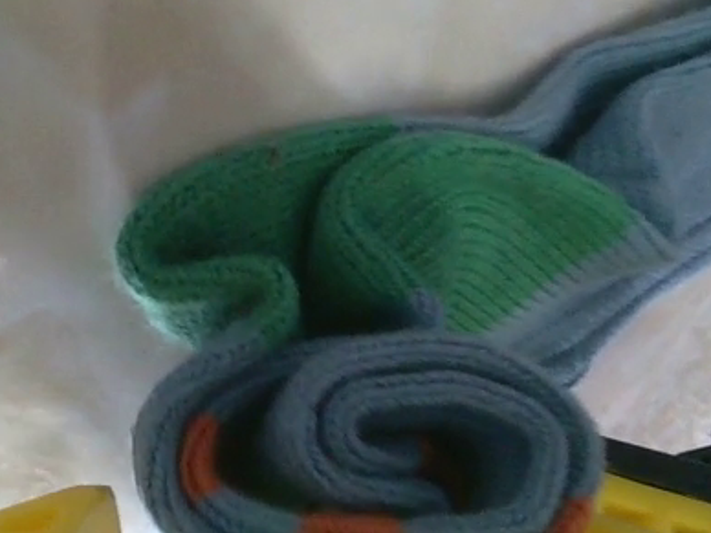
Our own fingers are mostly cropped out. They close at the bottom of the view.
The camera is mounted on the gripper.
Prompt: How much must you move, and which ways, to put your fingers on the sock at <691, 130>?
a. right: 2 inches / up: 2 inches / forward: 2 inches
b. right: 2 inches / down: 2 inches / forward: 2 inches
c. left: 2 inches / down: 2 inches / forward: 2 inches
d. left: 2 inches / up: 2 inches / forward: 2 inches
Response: a

